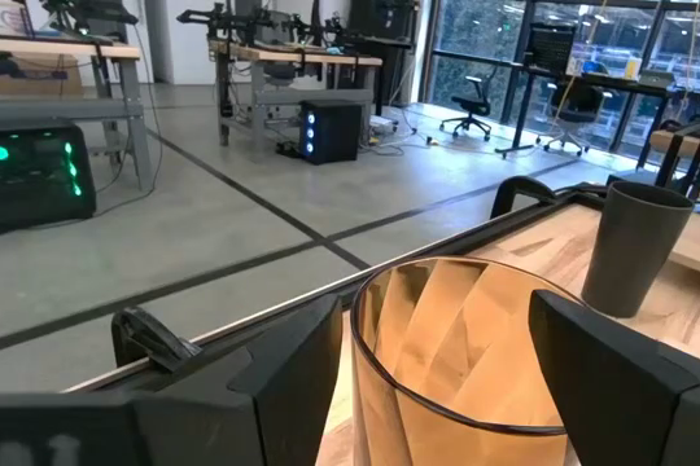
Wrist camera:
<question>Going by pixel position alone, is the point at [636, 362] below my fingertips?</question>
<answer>yes</answer>
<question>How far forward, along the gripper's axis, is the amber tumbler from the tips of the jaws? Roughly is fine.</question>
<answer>38 mm</answer>
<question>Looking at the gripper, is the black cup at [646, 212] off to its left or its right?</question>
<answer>right</answer>
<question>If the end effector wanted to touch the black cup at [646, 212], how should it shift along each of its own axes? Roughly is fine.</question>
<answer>right by 221 mm / down by 55 mm / forward by 276 mm</answer>
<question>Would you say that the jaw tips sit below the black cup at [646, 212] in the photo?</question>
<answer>yes</answer>
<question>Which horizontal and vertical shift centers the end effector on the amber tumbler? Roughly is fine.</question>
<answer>right by 29 mm / down by 64 mm</answer>
